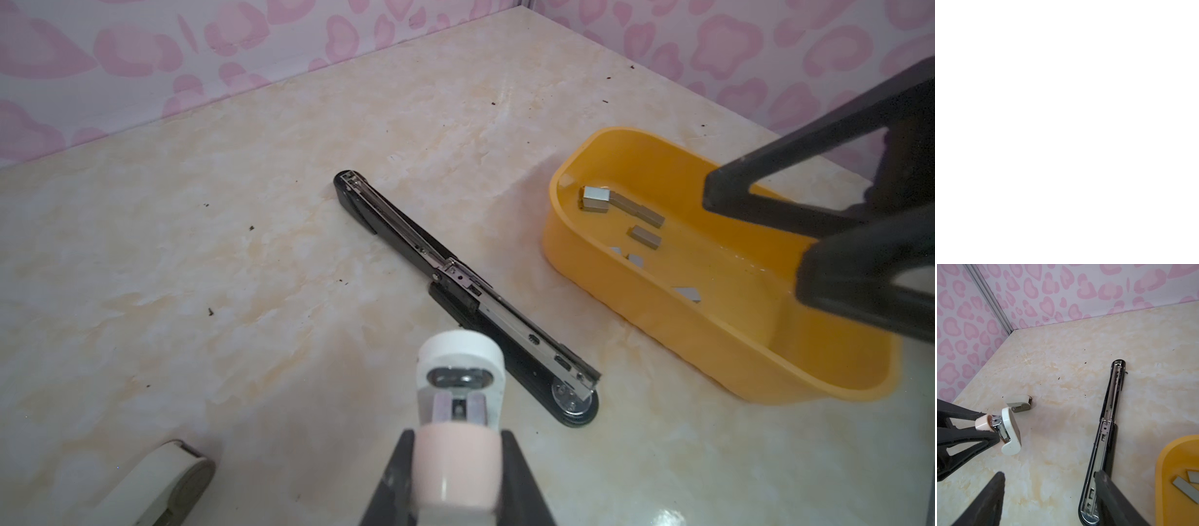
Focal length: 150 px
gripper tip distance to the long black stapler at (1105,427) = 7.1 inches
